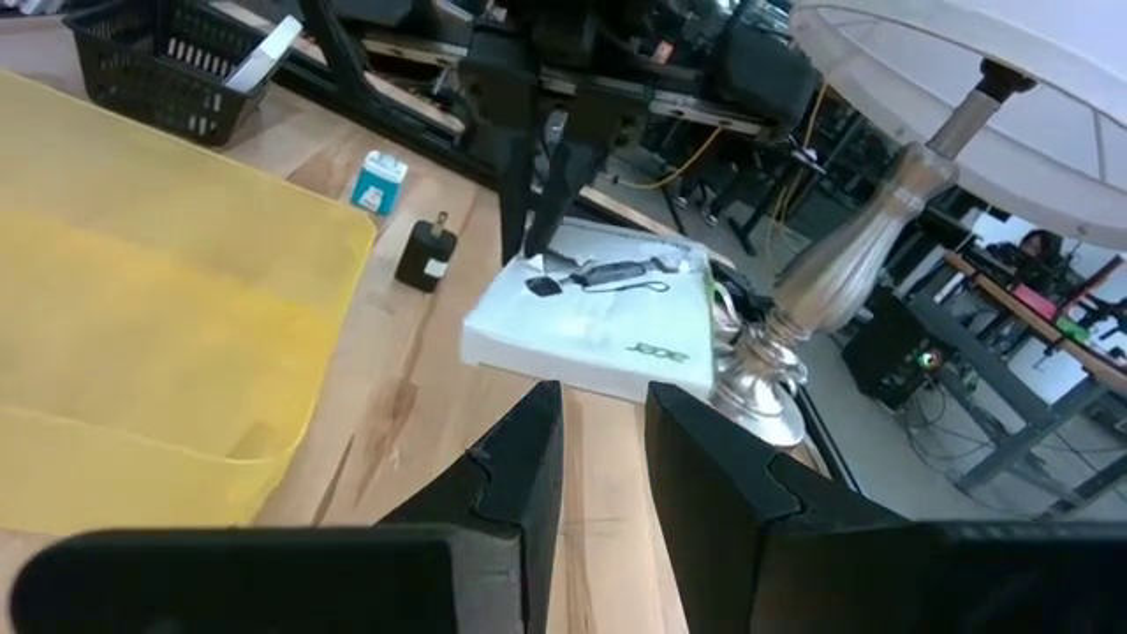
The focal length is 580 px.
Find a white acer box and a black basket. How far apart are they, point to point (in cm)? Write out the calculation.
White acer box: pixel (589, 317), depth ≈ 20.4 cm
Black basket: pixel (138, 67), depth ≈ 37.9 cm
Offset in the image plane ≈ 33.5 cm
Depth offset = 37.9 - 20.4 = 17.5 cm
Distance = √(offset in the image plane² + depth offset²) = √(33.5² + 17.5²) = 37.8 cm
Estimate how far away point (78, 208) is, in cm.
30.0
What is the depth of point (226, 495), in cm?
18.5
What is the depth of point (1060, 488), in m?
2.950
